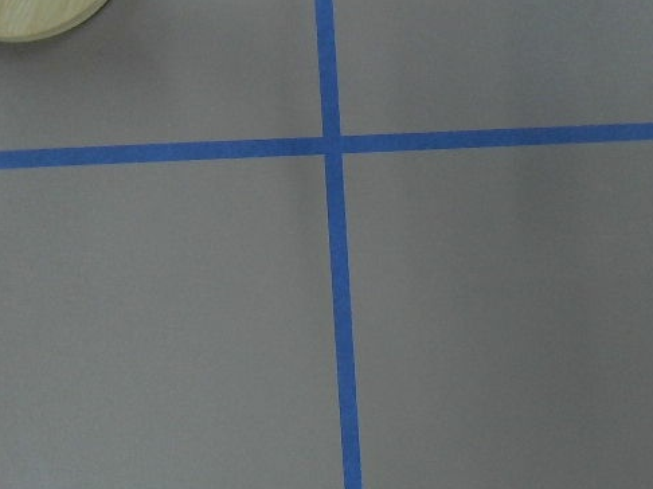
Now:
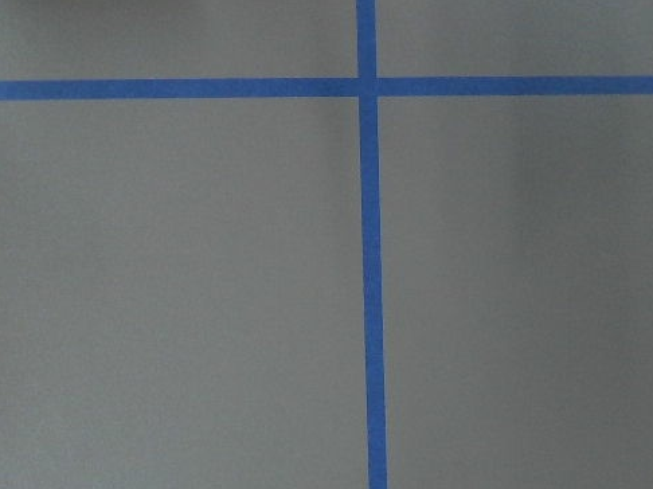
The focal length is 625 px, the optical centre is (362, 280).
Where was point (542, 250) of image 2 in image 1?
[505, 294]
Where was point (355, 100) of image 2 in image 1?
[321, 156]
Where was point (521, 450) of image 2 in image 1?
[494, 488]
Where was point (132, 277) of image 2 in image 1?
[111, 334]
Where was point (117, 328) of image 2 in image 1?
[98, 384]
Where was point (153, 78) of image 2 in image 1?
[128, 144]
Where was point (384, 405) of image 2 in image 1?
[359, 449]
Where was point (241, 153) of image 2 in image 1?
[213, 212]
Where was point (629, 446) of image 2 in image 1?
[598, 480]
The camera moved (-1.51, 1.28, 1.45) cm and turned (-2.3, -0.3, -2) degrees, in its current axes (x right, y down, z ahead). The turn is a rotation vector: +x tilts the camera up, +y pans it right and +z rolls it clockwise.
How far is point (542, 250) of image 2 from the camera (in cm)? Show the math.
Same point in image 1: (505, 294)
Lens distortion: small
Corrected for the turn = (505, 294) rotated by (2.3, 0.3, 2) degrees = (508, 274)
Shift in x = 508 - 542 = -34 px
Pixels from centre = 508 - 362 = 146 px
Depth = (focal length * move right - pixels from centre * move ahead) / shift = (625 * (-1.51) - 146 * 1.45) / (-34) = (-943.75 - 211.7) / (-34) = -1155.45 / (-34) = 34.0 cm
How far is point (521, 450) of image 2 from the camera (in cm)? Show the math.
Same point in image 1: (494, 488)
Lens distortion: small
Corrected for the turn = (494, 488) rotated by (2.3, 0.3, 2) degrees = (489, 465)
Shift in x = 489 - 521 = -32 px
Pixels from centre = 489 - 362 = 127 px
Depth = (focal length * move right - pixels from centre * move ahead) / shift = (625 * (-1.51) - 127 * 1.45) / (-32) = (-943.75 - 184.15) / (-32) = -1127.9 / (-32) = 35.2 cm
